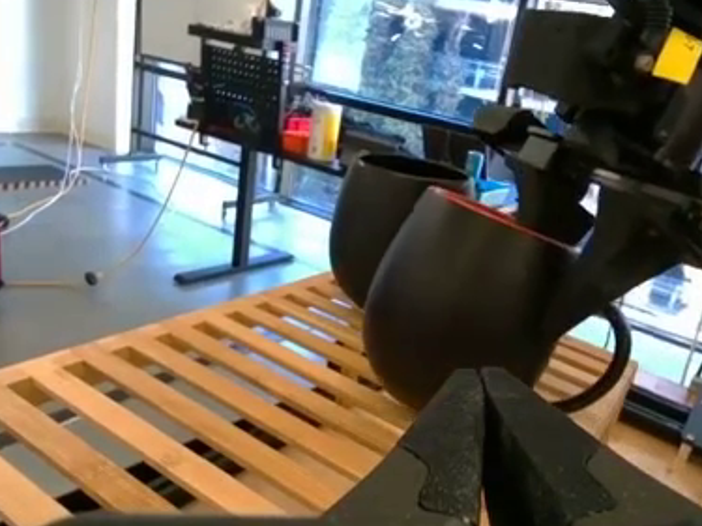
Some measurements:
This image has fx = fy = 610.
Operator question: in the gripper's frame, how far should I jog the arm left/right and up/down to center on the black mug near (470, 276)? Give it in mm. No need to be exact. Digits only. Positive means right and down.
13, 38
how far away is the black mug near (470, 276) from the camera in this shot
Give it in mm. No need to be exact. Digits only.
284
